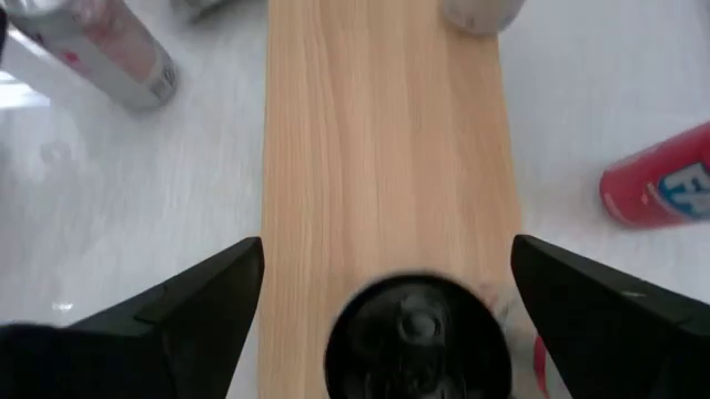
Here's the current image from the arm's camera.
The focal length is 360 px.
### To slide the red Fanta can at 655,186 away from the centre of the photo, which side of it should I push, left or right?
Left

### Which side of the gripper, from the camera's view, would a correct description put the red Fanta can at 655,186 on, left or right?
Right

